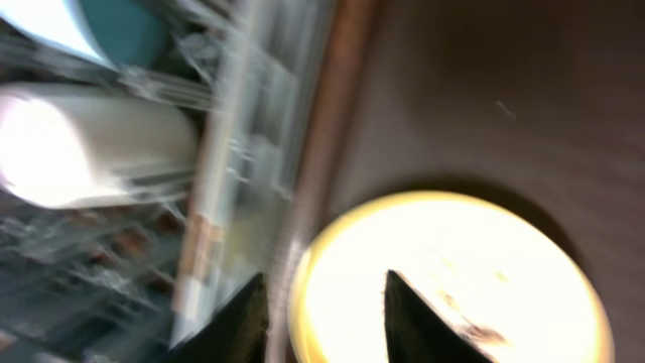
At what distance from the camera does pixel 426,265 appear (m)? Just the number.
0.22
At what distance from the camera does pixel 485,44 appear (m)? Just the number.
0.20
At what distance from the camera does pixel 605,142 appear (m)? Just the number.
0.19
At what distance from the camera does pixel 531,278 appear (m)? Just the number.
0.20
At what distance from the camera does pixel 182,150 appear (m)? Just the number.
0.21
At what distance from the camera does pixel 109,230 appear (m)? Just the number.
0.27
